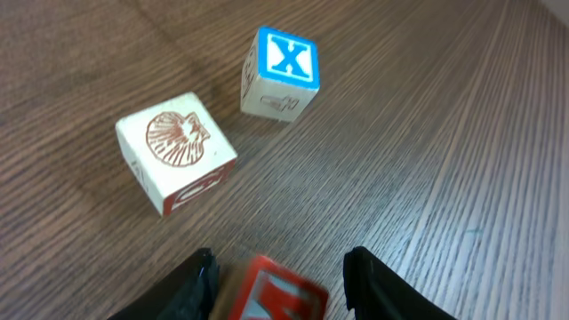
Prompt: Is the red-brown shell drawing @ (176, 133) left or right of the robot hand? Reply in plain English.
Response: In the photo, the red-brown shell drawing @ (176, 133) is found to the left of the gripper.

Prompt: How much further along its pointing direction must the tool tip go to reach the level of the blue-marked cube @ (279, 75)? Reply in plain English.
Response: In the gripper's forward direction, the gap from the tips to the blue-marked cube @ (279, 75) measures 5.9 cm.

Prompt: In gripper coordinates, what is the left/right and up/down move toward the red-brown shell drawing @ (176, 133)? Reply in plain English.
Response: The sideways and vertical offset from the gripper's axis to the red-brown shell drawing @ (176, 133) is 3.6 cm left and 3.7 cm up.

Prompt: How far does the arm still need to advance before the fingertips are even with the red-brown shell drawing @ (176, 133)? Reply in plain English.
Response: The forward distance from the fingertips along the gripper's axis to the red-brown shell drawing @ (176, 133) is 2.1 cm.

